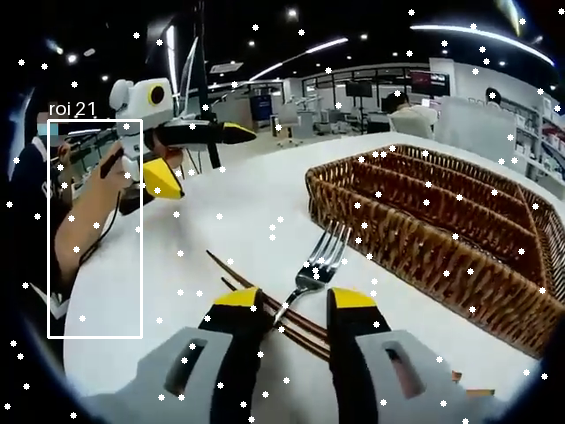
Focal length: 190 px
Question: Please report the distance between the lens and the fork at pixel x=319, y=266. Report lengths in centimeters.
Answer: 14.5 centimeters

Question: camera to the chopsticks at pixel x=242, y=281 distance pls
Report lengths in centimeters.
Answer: 14.0 centimeters

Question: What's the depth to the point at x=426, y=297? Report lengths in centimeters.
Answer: 10.0 centimeters

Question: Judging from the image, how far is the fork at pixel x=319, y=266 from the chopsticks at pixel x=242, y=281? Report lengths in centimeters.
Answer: 6.4 centimeters

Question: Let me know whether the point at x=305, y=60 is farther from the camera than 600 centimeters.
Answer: No

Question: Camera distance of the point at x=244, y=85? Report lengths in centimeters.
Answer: 487.2 centimeters

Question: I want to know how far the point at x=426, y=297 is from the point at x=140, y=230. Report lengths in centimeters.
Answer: 35.9 centimeters

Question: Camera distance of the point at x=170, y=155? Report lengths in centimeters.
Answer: 18.5 centimeters

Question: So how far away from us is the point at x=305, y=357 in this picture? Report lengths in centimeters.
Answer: 8.5 centimeters

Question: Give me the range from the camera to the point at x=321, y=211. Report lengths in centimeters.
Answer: 18.2 centimeters

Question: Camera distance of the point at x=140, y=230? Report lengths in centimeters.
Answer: 22.0 centimeters

